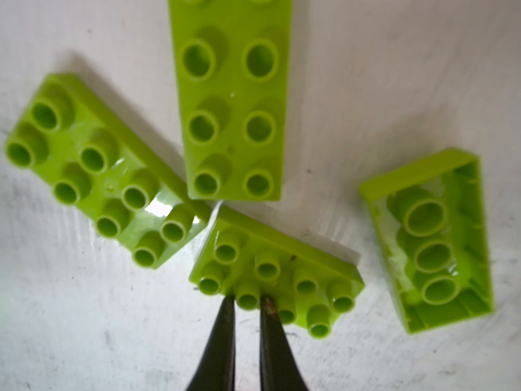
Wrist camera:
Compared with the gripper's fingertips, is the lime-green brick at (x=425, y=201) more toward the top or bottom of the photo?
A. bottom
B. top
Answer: B
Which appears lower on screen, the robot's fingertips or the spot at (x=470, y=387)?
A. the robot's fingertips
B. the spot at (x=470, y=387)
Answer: B
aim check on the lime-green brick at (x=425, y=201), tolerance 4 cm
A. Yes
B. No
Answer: B
